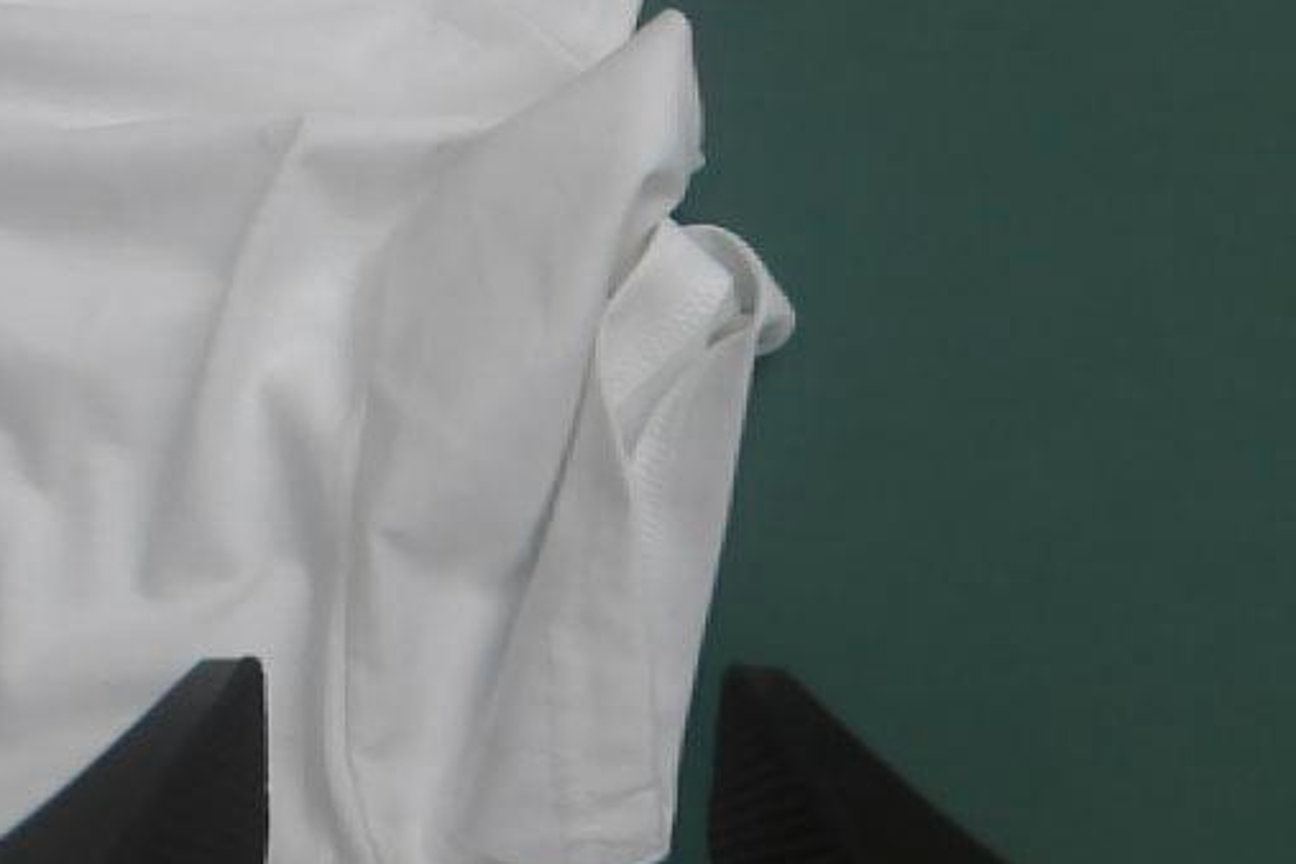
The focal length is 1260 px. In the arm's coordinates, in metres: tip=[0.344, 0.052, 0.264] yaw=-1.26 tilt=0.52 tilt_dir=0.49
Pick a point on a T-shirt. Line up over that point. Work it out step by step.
T-shirt: at (180, 269)
Spot straight below the gripper: (555, 667)
Gap right in the image ~ -0.097 m
Gap up in the image ~ 0.100 m
Image right, in the arm's axes = (cos(yaw), sin(yaw)) = (cos(-1.26), sin(-1.26)) = (0.306, -0.952)
Image up, in the arm's axes = (-sin(yaw), cos(yaw)) = (0.952, 0.306)
Move = gap right * image right + gap up * image up = -0.097 * (0.306, -0.952) + 0.100 * (0.952, 0.306) = (0.066, 0.123) m
New position = tip + move = (0.344, 0.052) + (0.066, 0.123) = (0.410, 0.175) m
Length of the move = sqrt(0.066**2 + 0.123**2) = 0.140 m
Lined up already (within 0.02 m)? 0.140 >= 0.02, so no
